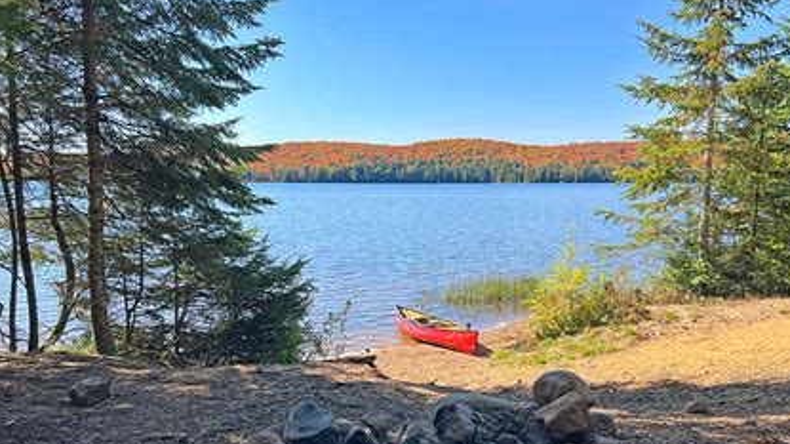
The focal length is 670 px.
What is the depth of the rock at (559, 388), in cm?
343.4
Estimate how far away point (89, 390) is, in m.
4.570
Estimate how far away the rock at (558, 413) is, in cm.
312.5
